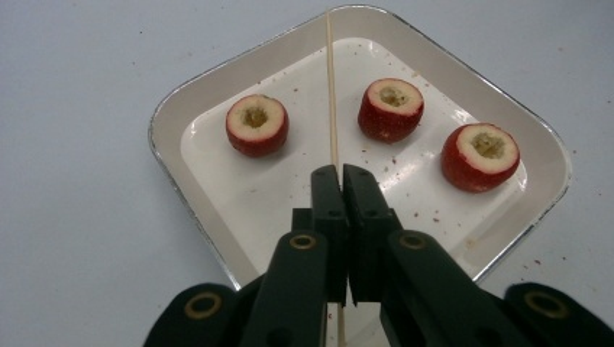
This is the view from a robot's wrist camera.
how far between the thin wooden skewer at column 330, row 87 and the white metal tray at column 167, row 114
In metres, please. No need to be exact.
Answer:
0.09 m
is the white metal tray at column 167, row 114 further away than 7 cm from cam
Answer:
yes
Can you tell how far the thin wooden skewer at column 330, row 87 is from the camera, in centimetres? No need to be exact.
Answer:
17 cm
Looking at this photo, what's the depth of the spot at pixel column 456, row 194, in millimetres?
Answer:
144 mm
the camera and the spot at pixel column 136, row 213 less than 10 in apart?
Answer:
yes
